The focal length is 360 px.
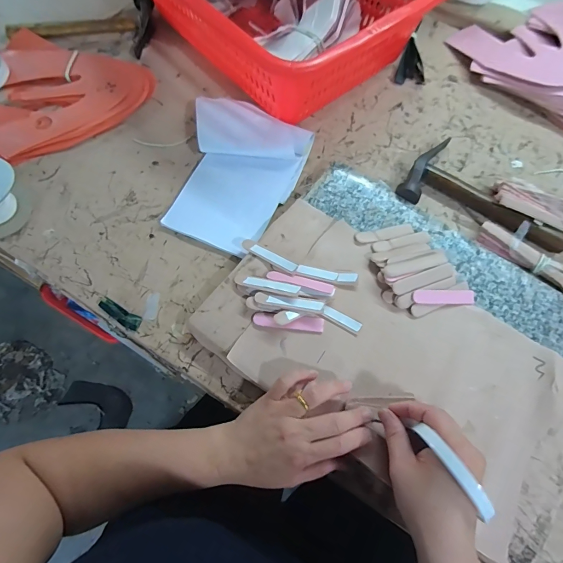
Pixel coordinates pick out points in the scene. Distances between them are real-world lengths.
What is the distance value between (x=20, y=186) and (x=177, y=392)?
2.460 ft

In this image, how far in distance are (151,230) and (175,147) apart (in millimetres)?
141

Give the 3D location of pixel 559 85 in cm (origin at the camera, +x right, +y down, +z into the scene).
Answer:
(41.2, -29.0, 52.7)

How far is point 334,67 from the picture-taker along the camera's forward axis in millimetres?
455

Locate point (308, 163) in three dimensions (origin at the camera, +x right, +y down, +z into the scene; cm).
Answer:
(3.8, -17.0, 51.1)

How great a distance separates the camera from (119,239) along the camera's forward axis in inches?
17.80

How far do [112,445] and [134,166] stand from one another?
0.356 metres

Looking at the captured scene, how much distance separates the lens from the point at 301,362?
1.245ft

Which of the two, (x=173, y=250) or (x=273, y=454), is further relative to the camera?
(x=173, y=250)

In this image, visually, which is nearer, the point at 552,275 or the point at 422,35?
the point at 552,275

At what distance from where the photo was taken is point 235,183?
0.481 m

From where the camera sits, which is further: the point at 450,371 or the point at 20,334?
the point at 20,334

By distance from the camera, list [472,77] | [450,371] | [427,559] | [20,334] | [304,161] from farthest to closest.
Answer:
[20,334] > [472,77] > [304,161] > [450,371] > [427,559]

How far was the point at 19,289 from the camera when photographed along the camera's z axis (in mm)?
1137

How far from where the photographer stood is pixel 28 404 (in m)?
1.014

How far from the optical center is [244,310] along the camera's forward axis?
398 mm

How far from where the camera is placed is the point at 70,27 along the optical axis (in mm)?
563

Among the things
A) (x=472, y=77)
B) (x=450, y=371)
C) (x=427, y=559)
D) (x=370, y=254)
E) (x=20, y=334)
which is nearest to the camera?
(x=427, y=559)

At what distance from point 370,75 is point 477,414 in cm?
51.4

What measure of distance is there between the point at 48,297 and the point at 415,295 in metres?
0.880

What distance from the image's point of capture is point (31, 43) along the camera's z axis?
551 millimetres

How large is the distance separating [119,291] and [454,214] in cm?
44.6

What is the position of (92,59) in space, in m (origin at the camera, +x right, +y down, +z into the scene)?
(-0.291, -0.341, 0.546)
